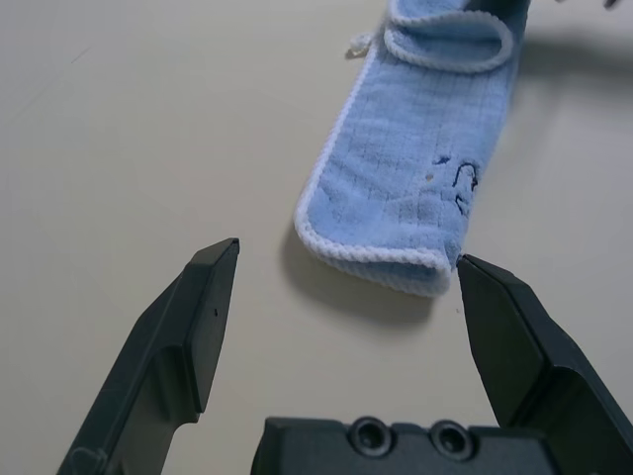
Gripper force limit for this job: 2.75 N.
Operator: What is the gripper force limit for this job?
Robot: 2.75 N
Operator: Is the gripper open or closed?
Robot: Open
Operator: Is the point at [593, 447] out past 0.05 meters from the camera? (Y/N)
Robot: Y
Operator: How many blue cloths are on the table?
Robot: One
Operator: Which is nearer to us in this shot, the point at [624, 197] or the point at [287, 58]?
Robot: point at [624, 197]
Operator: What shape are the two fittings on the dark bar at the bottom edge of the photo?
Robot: They are round, like rings with a hollow center.
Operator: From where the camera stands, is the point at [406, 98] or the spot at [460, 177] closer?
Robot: spot at [460, 177]
